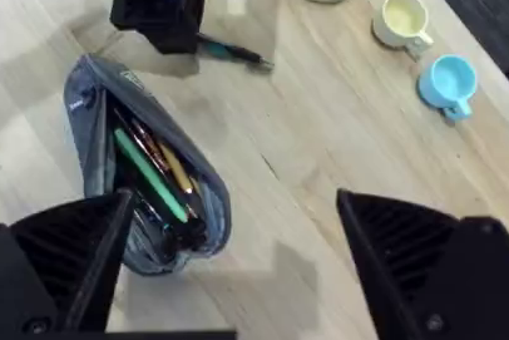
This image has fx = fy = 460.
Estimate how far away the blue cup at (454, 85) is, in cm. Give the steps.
Actual span ≈ 6.0 cm
Endpoints: (434, 106), (472, 68)
Apparent span = √((472 − 434)² + (106 − 68)²) = 54 px
Depth = focal length × actual span ÷ apparent span = 460 × 6.0 ÷ 54 = 51.1 cm
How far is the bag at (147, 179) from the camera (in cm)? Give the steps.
Actual span ≈ 21.7 cm
Endpoints: (78, 62), (193, 256)
Apparent span = √((193 − 78)² + (256 − 62)²) = 226 px
Depth = focal length × actual span ÷ apparent span = 460 × 21.7 ÷ 226 = 44.2 cm
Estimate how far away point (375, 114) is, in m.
0.53
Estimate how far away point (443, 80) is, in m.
0.53
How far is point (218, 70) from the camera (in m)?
0.52
